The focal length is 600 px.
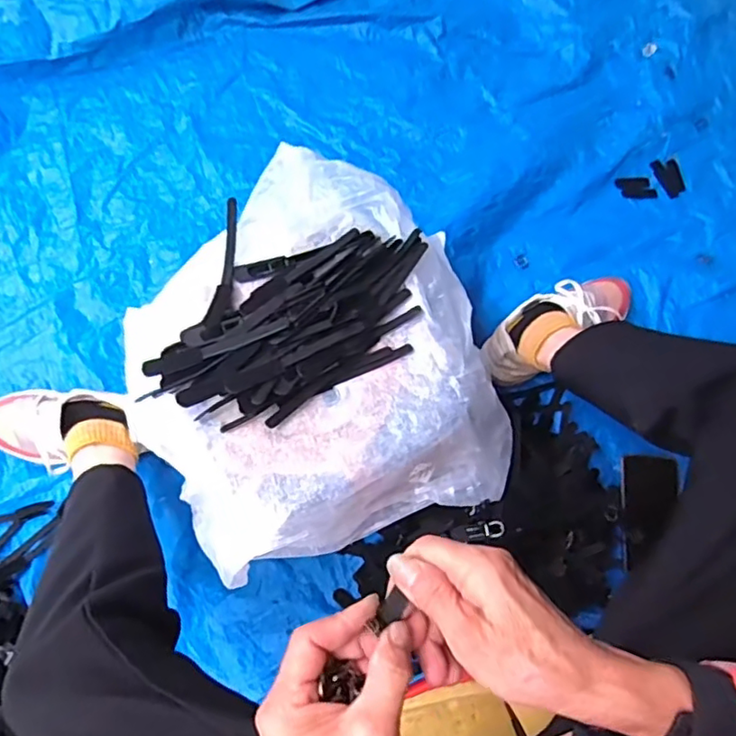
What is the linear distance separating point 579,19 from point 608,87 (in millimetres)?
137

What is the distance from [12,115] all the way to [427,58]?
2.264 feet

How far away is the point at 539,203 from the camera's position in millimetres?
959

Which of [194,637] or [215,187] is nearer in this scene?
[194,637]

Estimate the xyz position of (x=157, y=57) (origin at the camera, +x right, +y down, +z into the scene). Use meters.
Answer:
(-0.357, -0.523, 1.106)

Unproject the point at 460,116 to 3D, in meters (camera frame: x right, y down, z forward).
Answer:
(0.153, -0.405, 1.030)

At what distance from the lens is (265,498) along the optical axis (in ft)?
1.812

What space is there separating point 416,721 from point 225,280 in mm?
451

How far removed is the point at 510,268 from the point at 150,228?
560 millimetres

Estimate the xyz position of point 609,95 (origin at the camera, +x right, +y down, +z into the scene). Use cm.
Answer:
(40.6, -45.1, 104.8)

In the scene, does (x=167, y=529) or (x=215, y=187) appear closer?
(x=167, y=529)

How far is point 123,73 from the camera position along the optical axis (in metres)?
1.097

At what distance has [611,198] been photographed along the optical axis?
0.974 meters

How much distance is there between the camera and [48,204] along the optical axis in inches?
39.25

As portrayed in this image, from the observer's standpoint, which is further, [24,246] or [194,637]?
[24,246]

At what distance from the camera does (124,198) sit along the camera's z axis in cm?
100.0

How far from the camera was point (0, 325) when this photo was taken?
3.025 ft

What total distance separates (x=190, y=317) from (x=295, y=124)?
1.732 ft

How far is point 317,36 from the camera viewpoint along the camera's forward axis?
43.51 inches

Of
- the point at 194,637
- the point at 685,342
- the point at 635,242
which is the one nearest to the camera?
the point at 685,342

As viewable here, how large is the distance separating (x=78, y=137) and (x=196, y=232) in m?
0.278

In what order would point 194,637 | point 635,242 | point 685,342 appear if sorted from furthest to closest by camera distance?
point 635,242, point 194,637, point 685,342

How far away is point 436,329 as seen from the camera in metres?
0.611
